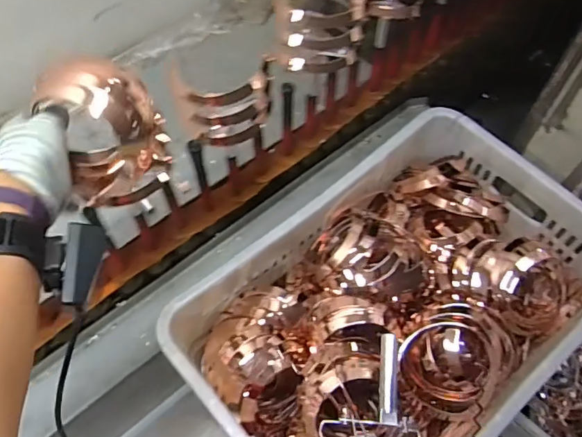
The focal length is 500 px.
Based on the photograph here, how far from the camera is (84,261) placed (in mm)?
400

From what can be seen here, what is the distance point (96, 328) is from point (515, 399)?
21.08 inches

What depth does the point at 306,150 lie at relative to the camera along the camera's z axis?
2.708ft

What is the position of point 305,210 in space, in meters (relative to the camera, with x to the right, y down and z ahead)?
(0.019, -0.009, 0.643)

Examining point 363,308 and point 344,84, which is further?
point 344,84

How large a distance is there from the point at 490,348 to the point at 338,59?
409 mm

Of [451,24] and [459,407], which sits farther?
[451,24]

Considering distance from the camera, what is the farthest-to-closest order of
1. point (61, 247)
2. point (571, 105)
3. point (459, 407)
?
point (571, 105) → point (459, 407) → point (61, 247)

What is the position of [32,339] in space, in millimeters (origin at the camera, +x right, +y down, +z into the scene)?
(-179, 84, 340)

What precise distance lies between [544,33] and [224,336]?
1030 mm

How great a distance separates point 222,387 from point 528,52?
3.566ft

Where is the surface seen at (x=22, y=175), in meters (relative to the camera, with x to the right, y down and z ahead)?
(-0.212, -0.033, 0.399)

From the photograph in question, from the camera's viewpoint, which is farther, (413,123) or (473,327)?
(413,123)

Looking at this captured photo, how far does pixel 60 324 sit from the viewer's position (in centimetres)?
65.5

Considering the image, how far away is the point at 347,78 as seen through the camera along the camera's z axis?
84.6 centimetres

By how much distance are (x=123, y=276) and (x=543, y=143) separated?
0.639 metres

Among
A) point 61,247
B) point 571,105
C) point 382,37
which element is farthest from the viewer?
point 382,37

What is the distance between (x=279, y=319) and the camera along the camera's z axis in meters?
0.616

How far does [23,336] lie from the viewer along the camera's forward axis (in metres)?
0.331

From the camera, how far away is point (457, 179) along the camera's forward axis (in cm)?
71.5

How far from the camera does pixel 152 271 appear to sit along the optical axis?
74.9 centimetres

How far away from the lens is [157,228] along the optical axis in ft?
2.342

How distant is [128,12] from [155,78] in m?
0.117
